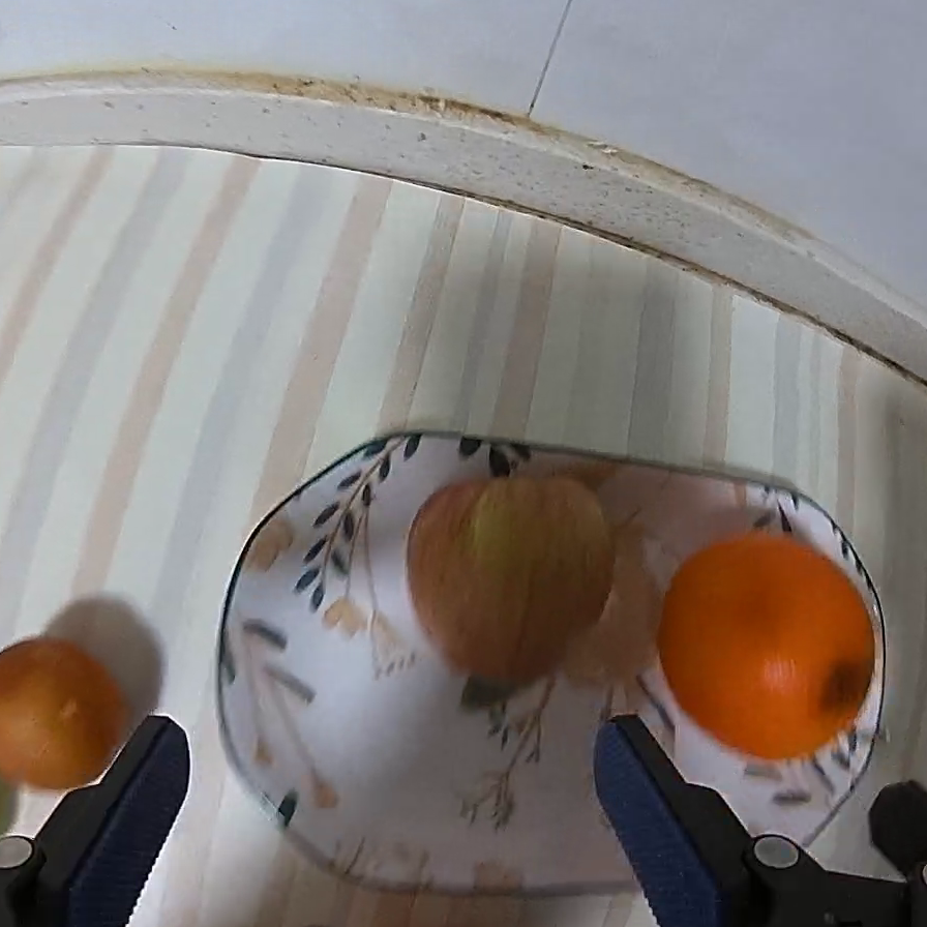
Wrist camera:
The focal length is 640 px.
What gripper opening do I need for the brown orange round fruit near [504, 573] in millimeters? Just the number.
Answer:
61
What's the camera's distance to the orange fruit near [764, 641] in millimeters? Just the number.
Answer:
166
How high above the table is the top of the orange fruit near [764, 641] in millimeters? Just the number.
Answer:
83
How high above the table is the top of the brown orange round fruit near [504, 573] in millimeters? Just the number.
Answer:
69
